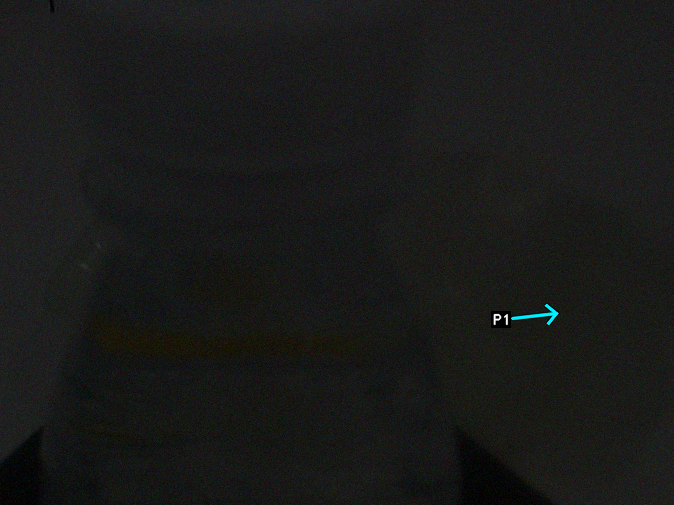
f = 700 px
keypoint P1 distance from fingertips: 19.4 centimeters
